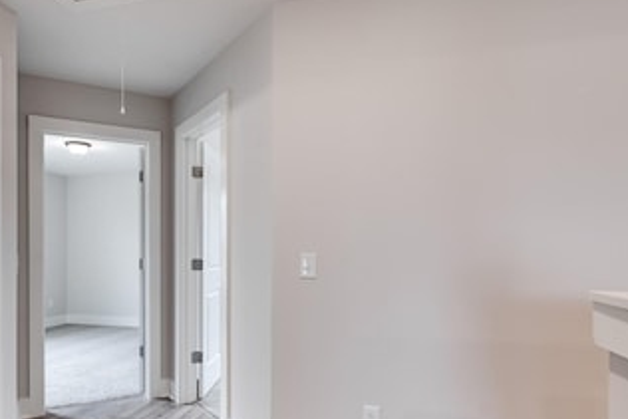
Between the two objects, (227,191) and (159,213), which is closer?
(227,191)

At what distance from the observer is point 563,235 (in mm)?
2075

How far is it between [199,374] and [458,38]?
9.28ft

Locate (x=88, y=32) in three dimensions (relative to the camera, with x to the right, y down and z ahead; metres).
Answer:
(-1.32, -0.99, 2.54)

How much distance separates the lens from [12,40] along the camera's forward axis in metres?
2.25

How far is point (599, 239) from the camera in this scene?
206 cm

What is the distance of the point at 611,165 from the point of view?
209 centimetres

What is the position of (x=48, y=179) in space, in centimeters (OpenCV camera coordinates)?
(-414, -43, 653)

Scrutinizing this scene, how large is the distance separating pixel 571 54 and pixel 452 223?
855 millimetres

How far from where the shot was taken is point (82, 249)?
22.1 ft

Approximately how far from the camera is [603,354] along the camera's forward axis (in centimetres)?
201

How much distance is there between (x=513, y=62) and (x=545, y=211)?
672 millimetres

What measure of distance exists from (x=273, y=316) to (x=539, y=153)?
142 cm

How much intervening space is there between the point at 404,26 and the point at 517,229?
107 centimetres

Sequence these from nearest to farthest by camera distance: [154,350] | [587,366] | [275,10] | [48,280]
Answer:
[587,366], [275,10], [154,350], [48,280]

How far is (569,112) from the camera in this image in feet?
7.00

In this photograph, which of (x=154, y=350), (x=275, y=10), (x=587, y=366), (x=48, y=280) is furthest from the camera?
(x=48, y=280)

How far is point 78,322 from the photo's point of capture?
6.61 m

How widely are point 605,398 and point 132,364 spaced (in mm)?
4063

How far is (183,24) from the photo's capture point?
99.9 inches

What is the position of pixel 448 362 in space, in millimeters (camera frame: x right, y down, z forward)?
(593, 720, 2088)

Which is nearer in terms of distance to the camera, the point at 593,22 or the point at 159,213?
the point at 593,22

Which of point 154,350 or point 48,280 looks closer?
point 154,350
